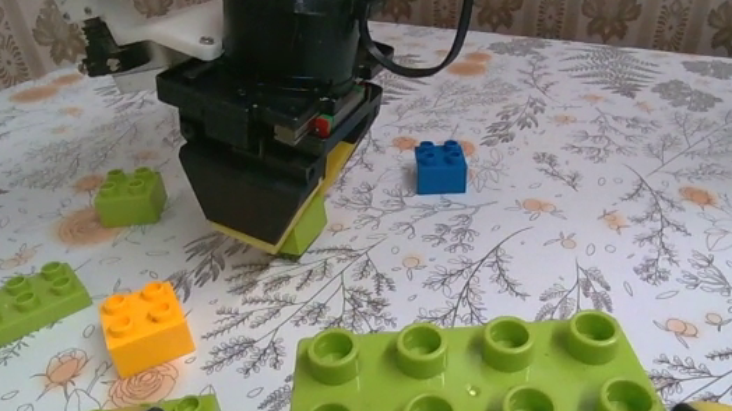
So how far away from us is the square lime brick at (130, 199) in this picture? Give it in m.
0.315 m
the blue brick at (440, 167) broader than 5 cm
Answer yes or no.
no
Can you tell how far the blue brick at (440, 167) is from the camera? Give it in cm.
34.1 cm
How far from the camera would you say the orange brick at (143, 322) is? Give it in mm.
231 mm
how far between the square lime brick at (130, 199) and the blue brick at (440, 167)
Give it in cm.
18.5 cm
